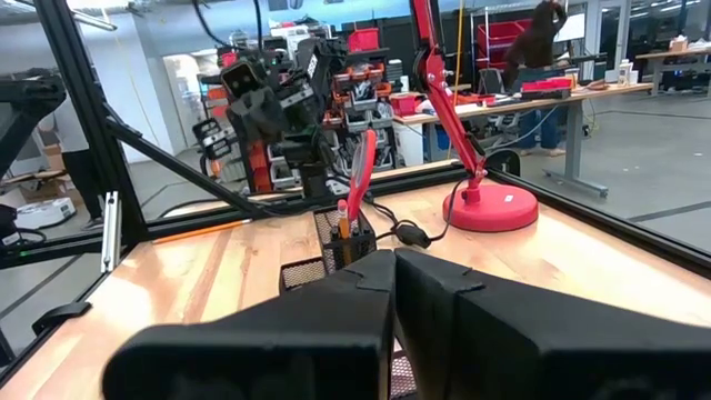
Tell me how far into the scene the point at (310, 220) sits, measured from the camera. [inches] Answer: 26.3 inches.
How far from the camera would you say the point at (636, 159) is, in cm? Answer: Looks like 309.4 centimetres.
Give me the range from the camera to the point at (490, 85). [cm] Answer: It's about 345.0 centimetres away.
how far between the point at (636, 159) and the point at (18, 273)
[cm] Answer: Roughly 498.0 centimetres.
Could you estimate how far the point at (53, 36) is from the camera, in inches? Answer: 22.0 inches from the camera.
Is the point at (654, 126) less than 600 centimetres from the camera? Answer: yes
